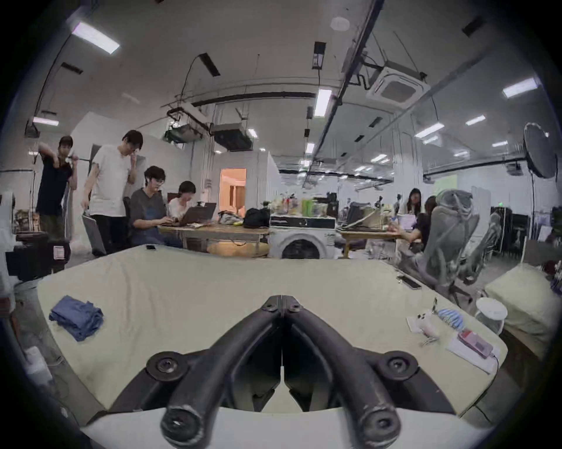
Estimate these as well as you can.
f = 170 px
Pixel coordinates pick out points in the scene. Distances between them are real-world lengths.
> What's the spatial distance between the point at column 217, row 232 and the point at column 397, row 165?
696.5 cm
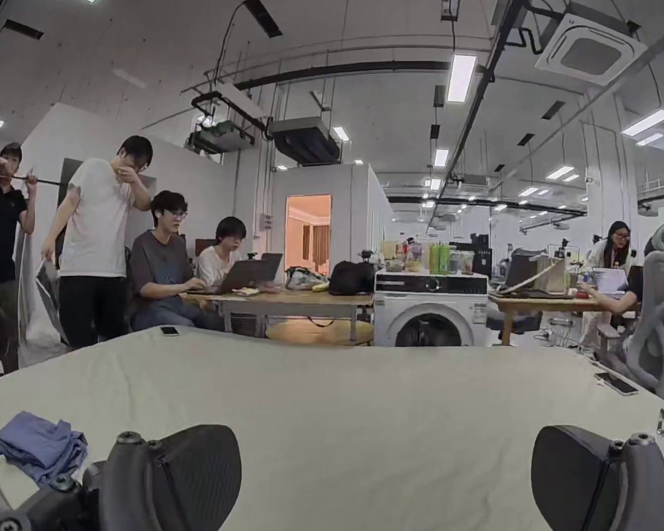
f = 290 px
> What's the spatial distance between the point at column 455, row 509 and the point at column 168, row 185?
592.5 cm
